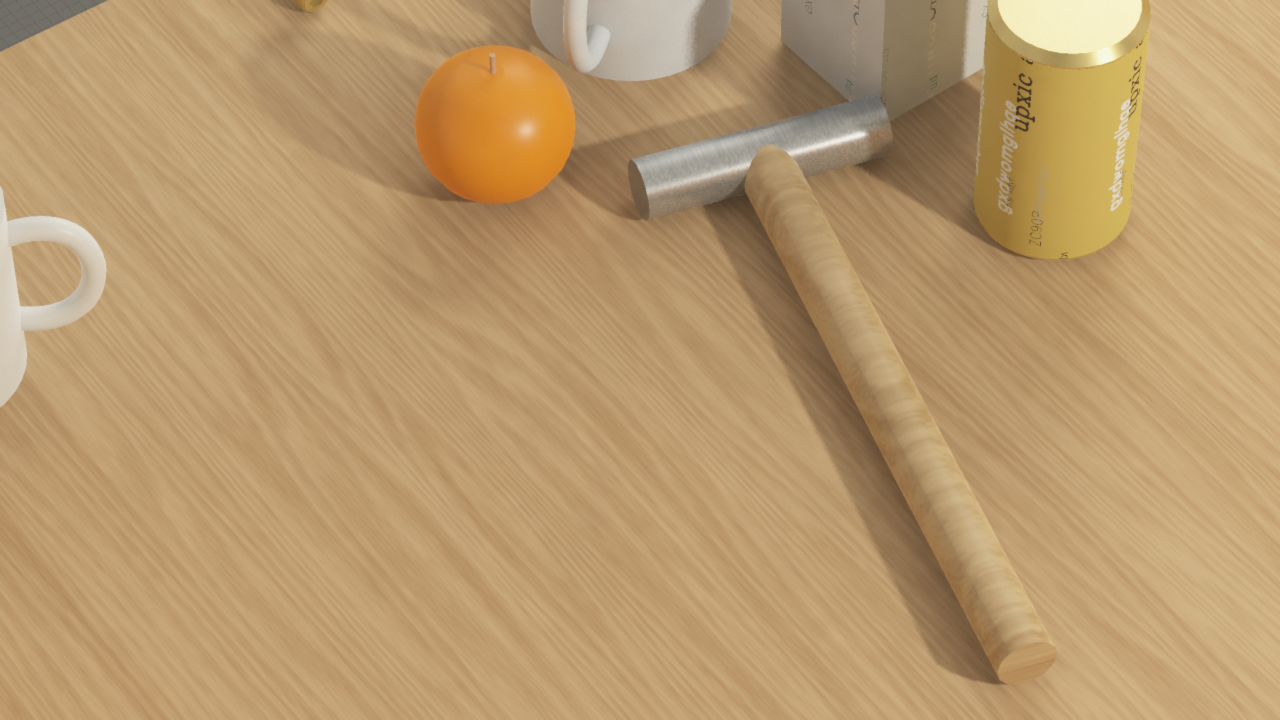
**Report the point-to-point distance between the hammer at (858, 344) and the mug at (46, 314). Reply in plain English.**
The segment joining the hammer at (858, 344) and the mug at (46, 314) has a length of 0.33 meters.

**Report the point-to-point distance between the point at (1026, 103) and the point at (627, 409). Reply in plain English.**
The segment joining the point at (1026, 103) and the point at (627, 409) has a length of 0.20 meters.

**Report the point-to-point distance between the can at (1059, 123) and the point at (218, 280). Reply in plain English.**
The segment joining the can at (1059, 123) and the point at (218, 280) has a length of 0.36 meters.

**Report the point-to-point distance between the point at (818, 40) and the point at (1102, 295). Reply in plain English.**
The segment joining the point at (818, 40) and the point at (1102, 295) has a length of 0.17 meters.

**Report the point-to-point distance between the point at (24, 143) and the point at (976, 515). Reply in plain English.**
The segment joining the point at (24, 143) and the point at (976, 515) has a length of 0.46 meters.

**How far off is the hammer at (858, 344) from whoever took this picture? Reply in plain English.**
Looking through the camera, the hammer at (858, 344) is about 1.95 meters away.

**From the camera, how far is the can at (1059, 123)? Reply in plain English.**
From the lens, the can at (1059, 123) is about 1.94 meters away.

